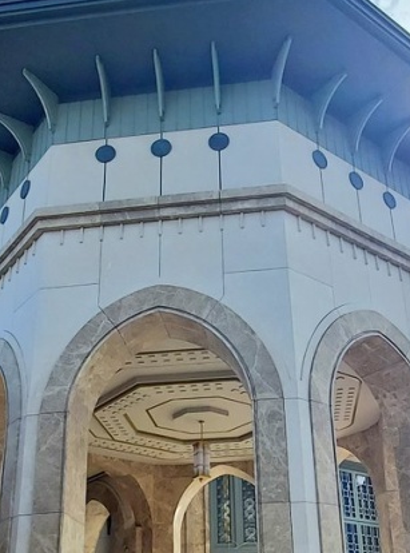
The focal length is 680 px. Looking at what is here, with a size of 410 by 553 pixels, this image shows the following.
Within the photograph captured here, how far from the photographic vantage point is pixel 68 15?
798 centimetres

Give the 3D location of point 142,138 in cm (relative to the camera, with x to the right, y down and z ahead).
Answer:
(-75, -161, 843)

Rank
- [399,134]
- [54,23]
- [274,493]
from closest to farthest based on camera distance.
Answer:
[274,493] → [54,23] → [399,134]

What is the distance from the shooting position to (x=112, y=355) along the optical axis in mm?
7313

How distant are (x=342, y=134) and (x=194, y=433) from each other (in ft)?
18.3

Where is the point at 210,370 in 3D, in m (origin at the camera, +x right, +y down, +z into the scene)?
(0.08, 1.39, 9.93)

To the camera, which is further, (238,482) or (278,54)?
(238,482)

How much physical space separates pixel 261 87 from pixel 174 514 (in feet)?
24.1

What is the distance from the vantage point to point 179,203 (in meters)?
7.80

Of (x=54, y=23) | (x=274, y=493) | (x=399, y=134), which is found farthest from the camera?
(x=399, y=134)

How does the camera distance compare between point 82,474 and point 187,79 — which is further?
point 187,79

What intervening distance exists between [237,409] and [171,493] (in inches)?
93.0

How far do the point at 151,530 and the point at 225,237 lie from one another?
6388 mm

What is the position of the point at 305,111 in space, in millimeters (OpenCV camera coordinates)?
(1225, -1982, 8823)

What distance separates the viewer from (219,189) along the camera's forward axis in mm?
7889

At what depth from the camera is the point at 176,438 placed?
11881 mm

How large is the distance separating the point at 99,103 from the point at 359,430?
21.4ft

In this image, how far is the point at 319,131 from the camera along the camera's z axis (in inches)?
346

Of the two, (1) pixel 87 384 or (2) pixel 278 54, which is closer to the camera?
(1) pixel 87 384

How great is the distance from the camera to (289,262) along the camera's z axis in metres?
7.35

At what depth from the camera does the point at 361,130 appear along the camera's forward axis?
9093 mm

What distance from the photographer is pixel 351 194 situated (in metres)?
8.70

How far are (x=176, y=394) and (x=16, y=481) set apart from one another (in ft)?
13.5
